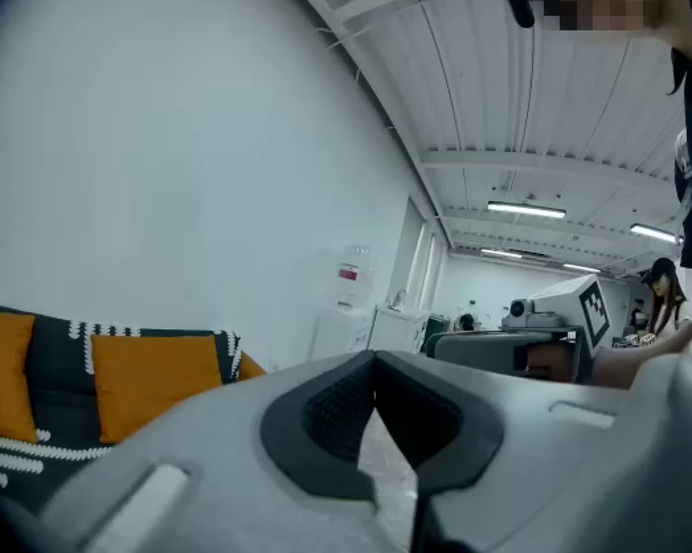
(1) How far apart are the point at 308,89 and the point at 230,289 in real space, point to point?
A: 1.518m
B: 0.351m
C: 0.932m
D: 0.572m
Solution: A
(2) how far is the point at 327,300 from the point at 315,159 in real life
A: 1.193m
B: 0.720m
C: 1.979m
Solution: A
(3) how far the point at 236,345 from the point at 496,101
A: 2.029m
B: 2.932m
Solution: B
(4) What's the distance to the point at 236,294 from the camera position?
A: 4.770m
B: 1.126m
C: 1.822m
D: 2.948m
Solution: B
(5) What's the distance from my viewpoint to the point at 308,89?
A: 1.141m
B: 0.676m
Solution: A
